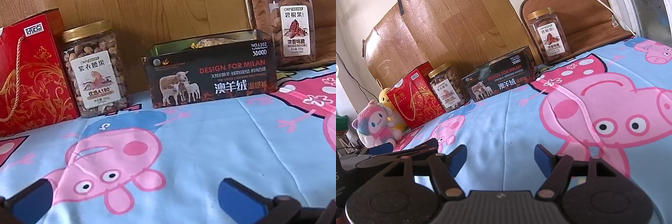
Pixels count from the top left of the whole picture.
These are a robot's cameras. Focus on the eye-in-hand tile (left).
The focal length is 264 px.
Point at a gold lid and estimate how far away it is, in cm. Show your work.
Location: (87, 31)
Opposite edges: (61, 38), (111, 24)
Size in pixels = sqrt((111 - 61)**2 + (38 - 24)**2) = 52 px
True size ~ 8.5 cm
Distance from the camera = focal length * true size / size in pixels = 264 * 8.5 / 52 = 43.2 cm
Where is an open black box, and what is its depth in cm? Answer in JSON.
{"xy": [210, 70], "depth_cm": 36.8}
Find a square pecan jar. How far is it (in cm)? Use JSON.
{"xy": [292, 24], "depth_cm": 40.1}
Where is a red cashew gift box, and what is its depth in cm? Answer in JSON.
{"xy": [15, 73], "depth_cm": 41.6}
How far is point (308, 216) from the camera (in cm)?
7.6
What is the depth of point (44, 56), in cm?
40.8
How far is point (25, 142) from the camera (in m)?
0.40
